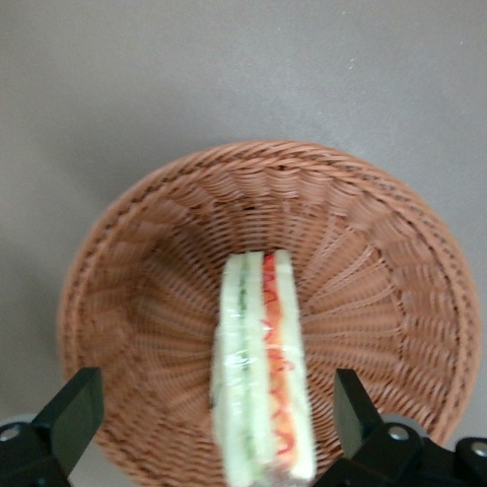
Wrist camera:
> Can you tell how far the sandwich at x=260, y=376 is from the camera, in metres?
approx. 0.233 m
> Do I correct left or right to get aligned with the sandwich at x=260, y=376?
right
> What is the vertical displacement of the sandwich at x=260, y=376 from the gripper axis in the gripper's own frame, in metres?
down 0.035 m
